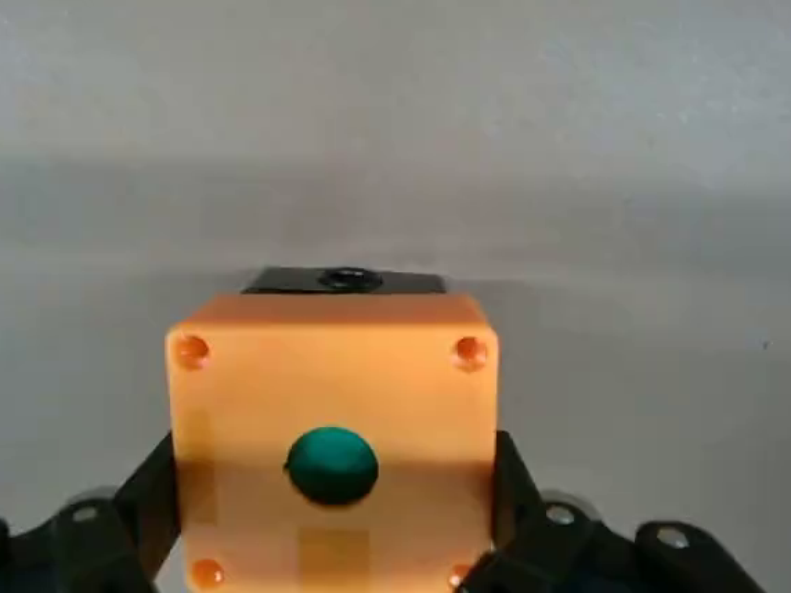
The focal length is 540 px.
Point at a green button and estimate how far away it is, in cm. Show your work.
Pixel: (329, 465)
Edge pixels: (301, 435), (363, 496)
Apparent size = sqrt((363 - 301)^2 + (496 - 435)^2) = 87 px
Physical size ≈ 2.2 cm
Depth = focal length * physical size / apparent size = 540 * 2.2 / 87 = 13.7 cm
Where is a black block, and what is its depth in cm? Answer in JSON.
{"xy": [343, 281], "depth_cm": 18.8}
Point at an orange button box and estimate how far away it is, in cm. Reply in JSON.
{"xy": [332, 386], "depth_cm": 12.7}
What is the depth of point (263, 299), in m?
0.158
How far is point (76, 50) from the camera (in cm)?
18.5
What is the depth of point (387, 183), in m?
0.194
